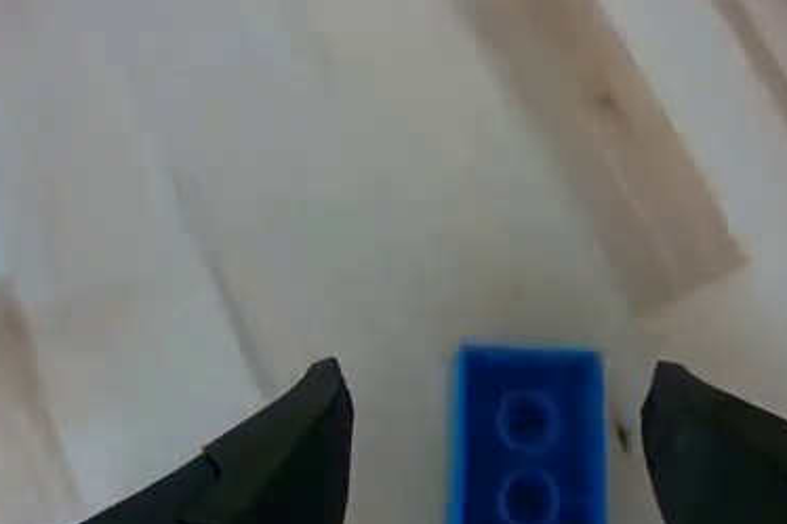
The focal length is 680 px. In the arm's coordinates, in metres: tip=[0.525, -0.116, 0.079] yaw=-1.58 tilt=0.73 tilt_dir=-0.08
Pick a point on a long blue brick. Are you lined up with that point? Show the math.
Long blue brick: at (529, 508)
Going straight down, the gripper lands at: (466, 439)
Gap right in the image ~ 0.013 m
Gap up in the image ~ -0.013 m
Image right, in the arm's axes = (cos(yaw), sin(yaw)) = (cos(-1.58), sin(-1.58)) = (-0.009, -1.000)
Image up, in the arm's axes = (-sin(yaw), cos(yaw)) = (1.000, -0.009)
Move = gap right * image right + gap up * image up = 0.013 * (-0.009, -1.000) + (-0.013) * (1.000, -0.009) = (-0.013, -0.013) m
Goal = tip + move = (0.525, -0.116) + (-0.013, -0.013) = (0.512, -0.129) m
Distance to move = sqrt((-0.013)**2 + (-0.013)**2) = 0.018 m
Lined up (within 0.02 m)? 0.018 < 0.02, so yes
